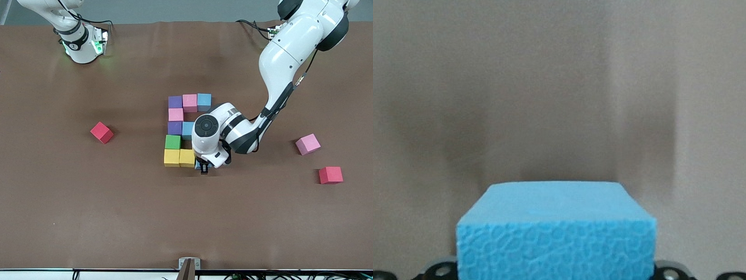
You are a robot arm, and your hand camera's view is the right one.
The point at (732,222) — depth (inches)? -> About 6.8 in from the camera.
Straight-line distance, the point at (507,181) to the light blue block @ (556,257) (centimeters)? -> About 7.3 cm apart.
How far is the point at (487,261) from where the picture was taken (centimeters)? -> It's about 10.5 cm away.
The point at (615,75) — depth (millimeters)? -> Maybe 161 mm.
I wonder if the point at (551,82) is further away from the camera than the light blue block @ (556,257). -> yes
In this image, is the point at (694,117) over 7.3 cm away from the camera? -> yes
